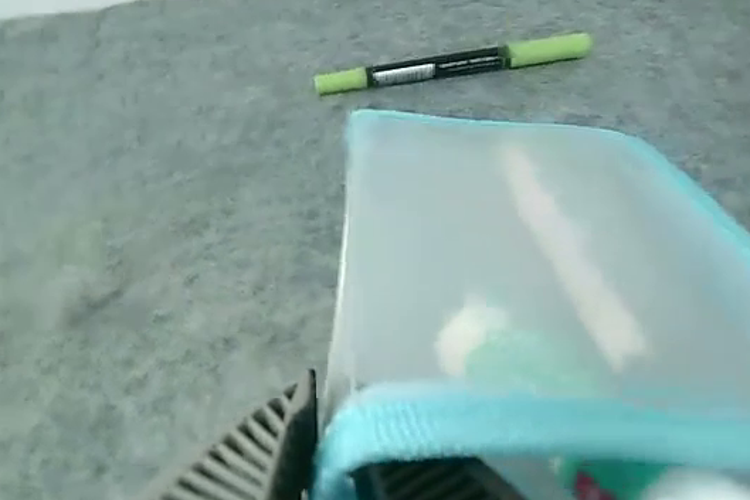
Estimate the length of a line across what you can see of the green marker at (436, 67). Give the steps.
Actual size ≈ 14.2 cm
Edge pixels: (315, 87), (592, 43)
Size in pixels = √((592 − 315)² + (87 − 43)²) = 280 px
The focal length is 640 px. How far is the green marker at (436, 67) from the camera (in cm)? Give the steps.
Depth = focal length × actual size / size in pixels = 640 × 14.2 / 280 = 32.5 cm
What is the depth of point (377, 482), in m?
0.10
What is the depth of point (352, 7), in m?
0.38
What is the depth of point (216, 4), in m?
0.40
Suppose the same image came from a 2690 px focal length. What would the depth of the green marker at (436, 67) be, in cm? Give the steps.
Depth = focal length × actual size / size in pixels = 2690 × 14.2 / 280 = 136.4 cm
